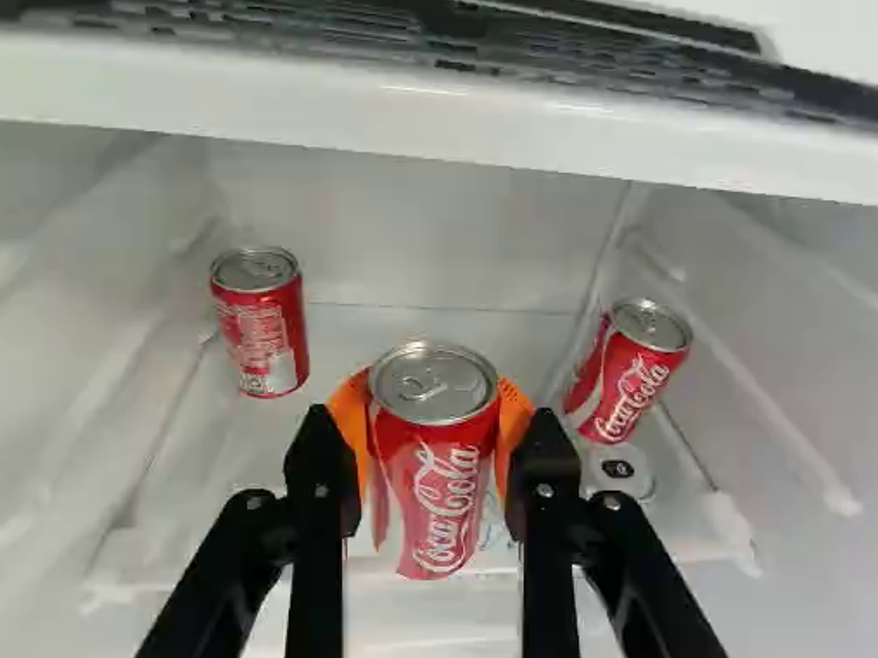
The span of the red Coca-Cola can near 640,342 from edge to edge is 5 centimeters.
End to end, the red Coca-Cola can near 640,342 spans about 11 centimeters.
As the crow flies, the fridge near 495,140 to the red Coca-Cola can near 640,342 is 21 centimeters.
